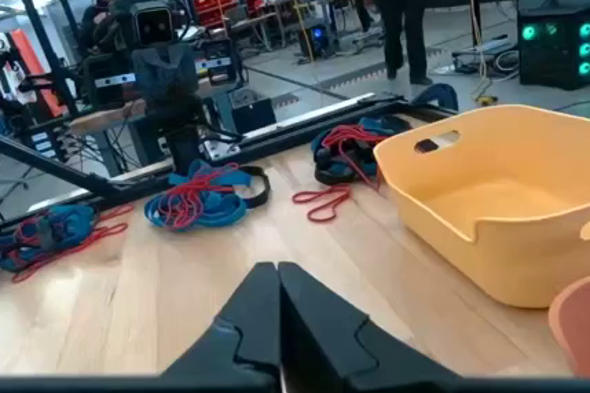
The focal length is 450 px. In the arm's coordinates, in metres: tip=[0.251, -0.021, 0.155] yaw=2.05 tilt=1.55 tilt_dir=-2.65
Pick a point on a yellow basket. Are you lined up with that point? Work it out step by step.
Yellow basket: pixel (532, 187)
Going straight down, the gripper lands: below the image
Error right in the image ≈ 0.235 m
Error up in the image ≈ 0.294 m
Image right, in the arm's axes = (cos(yaw), sin(yaw)) = (cos(2.05), sin(2.05)) = (-0.461, 0.887)
Image up, in the arm's axes = (-sin(yaw), cos(yaw)) = (-0.887, -0.461)
Move = error right * image right + error up * image up = 0.235 * (-0.461, 0.887) + 0.294 * (-0.887, -0.461) = (-0.369, 0.073) m
Target = tip + move = (0.251, -0.021) + (-0.369, 0.073) = (-0.118, 0.052) m
Length of the move = sqrt((-0.369)^2 + 0.073^2) = 0.376 m
Lined up (within 0.02 m)? 0.376 >= 0.02, so no
